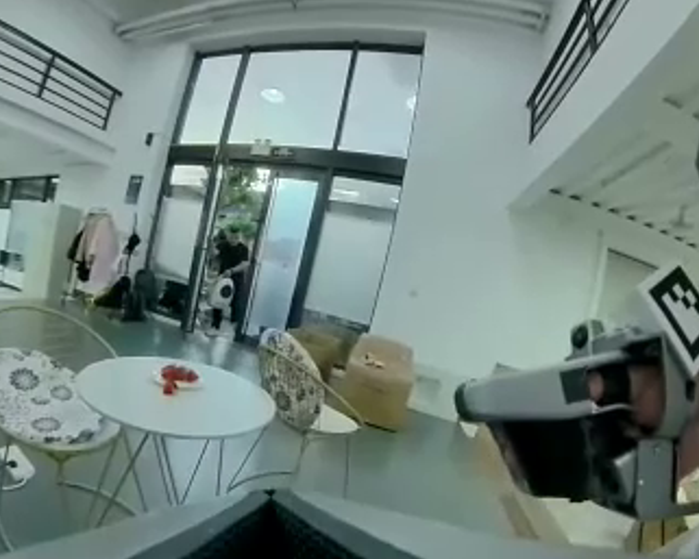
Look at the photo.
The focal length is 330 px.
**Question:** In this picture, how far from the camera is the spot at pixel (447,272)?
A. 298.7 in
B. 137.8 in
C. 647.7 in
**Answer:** B.

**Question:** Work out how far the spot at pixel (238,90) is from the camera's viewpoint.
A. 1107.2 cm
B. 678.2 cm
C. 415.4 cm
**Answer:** C.

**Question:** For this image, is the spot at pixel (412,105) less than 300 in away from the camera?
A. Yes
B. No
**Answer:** A.

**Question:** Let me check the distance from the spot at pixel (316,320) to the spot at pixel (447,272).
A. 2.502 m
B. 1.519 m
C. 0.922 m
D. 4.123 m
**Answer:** B.

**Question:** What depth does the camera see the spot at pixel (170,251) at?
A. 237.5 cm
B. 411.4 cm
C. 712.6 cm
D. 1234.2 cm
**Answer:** B.

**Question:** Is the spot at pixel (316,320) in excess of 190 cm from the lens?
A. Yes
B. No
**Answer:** A.

